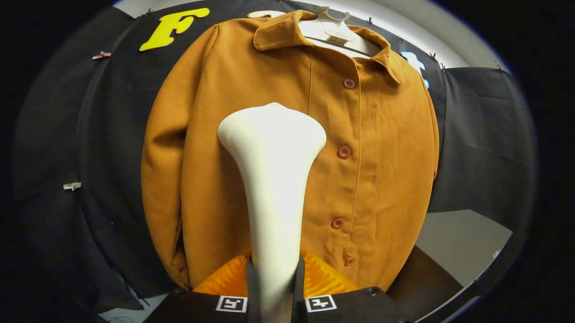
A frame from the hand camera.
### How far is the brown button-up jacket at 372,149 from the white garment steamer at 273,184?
A string stretched from the brown button-up jacket at 372,149 to the white garment steamer at 273,184 would measure 15.2 cm.

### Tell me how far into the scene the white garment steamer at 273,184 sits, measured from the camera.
Judging by eye, the white garment steamer at 273,184 is 11.2 cm from the camera.

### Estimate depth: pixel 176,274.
The camera sees pixel 176,274 at a depth of 18.6 cm.

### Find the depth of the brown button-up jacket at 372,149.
From the viewpoint of this photo, the brown button-up jacket at 372,149 is 20.7 cm away.

